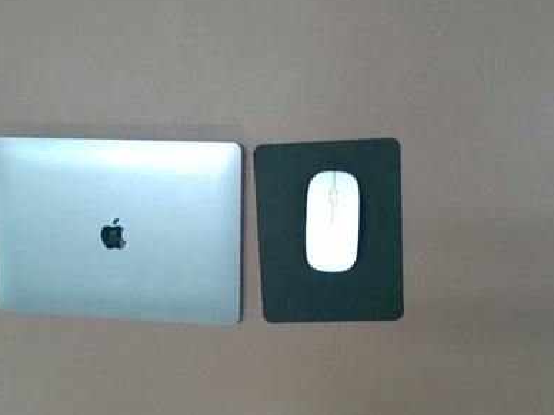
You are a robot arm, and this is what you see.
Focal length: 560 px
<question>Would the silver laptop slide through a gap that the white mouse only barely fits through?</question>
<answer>no</answer>
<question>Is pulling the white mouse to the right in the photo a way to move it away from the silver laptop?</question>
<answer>yes</answer>
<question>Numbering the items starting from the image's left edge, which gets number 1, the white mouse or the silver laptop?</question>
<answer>the silver laptop</answer>
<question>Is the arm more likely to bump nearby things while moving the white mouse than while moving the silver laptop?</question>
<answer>no</answer>
